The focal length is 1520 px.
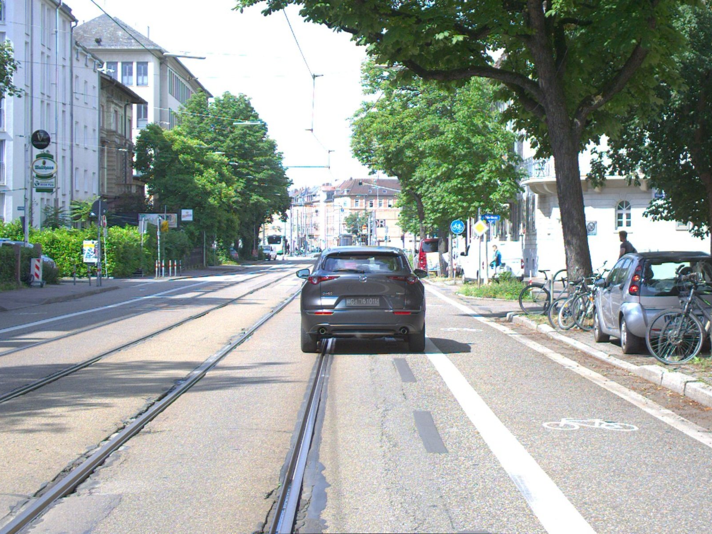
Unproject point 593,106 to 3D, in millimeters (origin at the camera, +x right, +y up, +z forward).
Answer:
(4866, 3268, 31148)

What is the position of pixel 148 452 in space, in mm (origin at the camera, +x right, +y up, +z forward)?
(-1563, -1388, 11537)

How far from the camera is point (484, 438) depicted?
1230 centimetres

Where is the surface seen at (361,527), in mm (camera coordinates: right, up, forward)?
(29, -1430, 8440)

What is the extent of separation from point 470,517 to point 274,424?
4743mm

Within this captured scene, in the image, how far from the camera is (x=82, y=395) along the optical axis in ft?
51.4

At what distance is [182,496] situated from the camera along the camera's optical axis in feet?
30.7

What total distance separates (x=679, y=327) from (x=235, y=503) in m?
10.6

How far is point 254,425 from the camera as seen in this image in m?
13.2

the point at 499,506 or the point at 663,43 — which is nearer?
the point at 499,506

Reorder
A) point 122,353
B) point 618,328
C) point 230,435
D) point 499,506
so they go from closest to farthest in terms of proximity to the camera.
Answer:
point 499,506 < point 230,435 < point 122,353 < point 618,328

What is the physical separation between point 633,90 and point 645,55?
934 mm

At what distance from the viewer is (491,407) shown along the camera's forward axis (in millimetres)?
14886

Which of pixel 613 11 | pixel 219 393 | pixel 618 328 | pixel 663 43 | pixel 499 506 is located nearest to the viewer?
pixel 499 506

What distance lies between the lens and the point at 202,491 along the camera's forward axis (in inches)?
378

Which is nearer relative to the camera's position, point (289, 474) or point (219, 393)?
point (289, 474)

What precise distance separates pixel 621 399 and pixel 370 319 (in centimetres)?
541

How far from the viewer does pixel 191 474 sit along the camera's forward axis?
10.2 meters

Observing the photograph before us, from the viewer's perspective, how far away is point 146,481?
394 inches

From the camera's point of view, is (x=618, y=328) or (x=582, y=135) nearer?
(x=618, y=328)

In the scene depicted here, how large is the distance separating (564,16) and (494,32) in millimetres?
1439

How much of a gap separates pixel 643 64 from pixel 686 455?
18.4 meters

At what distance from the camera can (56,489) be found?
9.74 metres
